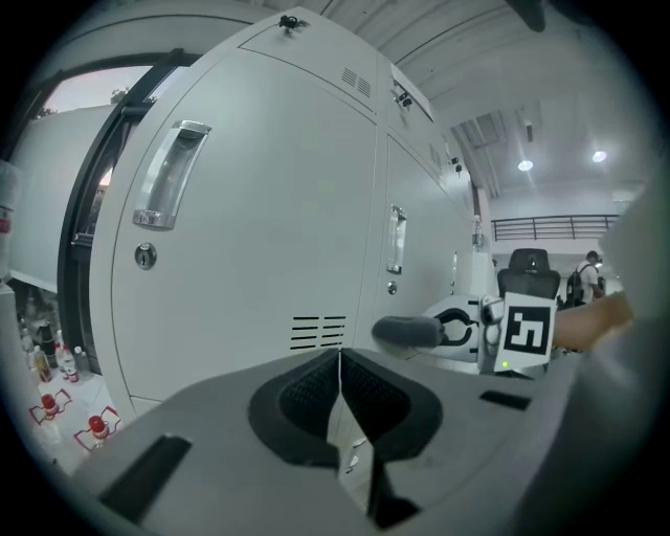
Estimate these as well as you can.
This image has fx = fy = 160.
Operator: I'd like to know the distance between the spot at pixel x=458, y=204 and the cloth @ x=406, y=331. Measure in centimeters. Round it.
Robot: They're about 51 centimeters apart.
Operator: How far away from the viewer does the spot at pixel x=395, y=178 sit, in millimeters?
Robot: Somewhere near 239 millimeters.
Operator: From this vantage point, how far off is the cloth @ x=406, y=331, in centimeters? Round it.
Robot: It's about 18 centimeters away.
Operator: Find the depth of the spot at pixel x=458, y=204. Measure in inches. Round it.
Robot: I'd estimate 17 inches.
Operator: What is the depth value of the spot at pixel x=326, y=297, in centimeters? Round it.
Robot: The depth is 17 centimeters.
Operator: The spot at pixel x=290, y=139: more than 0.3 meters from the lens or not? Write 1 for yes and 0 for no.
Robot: 0
